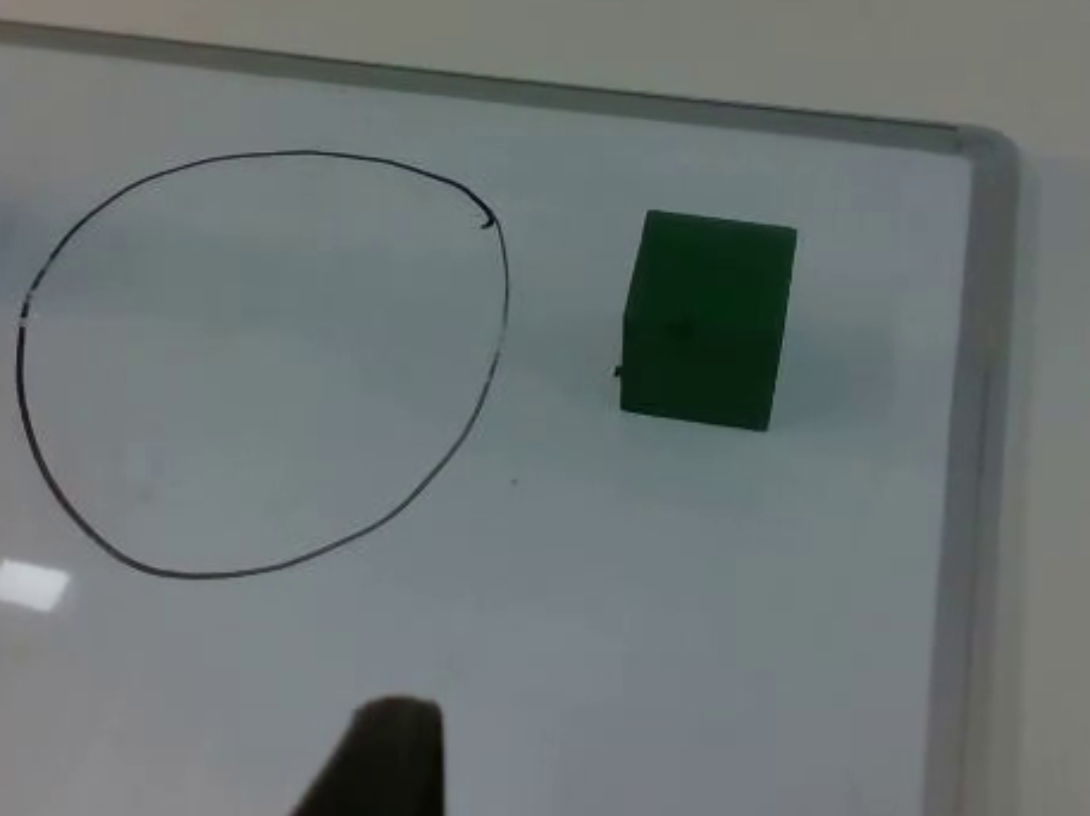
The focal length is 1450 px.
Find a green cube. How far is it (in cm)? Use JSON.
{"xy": [704, 318], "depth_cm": 44.5}
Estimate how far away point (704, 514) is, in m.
0.456
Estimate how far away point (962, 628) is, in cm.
42.5
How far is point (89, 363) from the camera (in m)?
0.515
